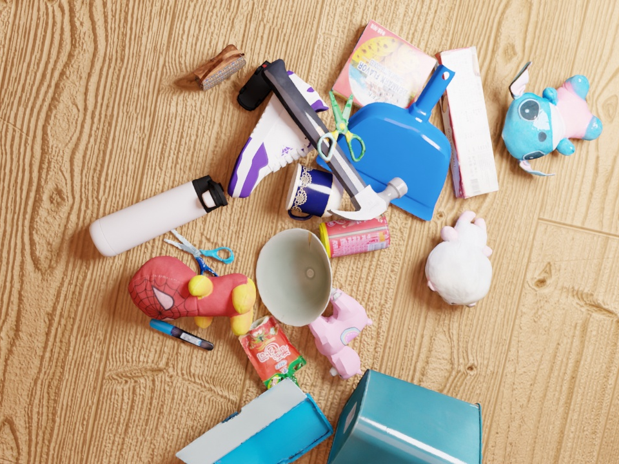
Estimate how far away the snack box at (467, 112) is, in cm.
111.1
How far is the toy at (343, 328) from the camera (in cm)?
109.6
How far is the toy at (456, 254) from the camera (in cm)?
110.8
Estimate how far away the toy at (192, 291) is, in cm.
102.6
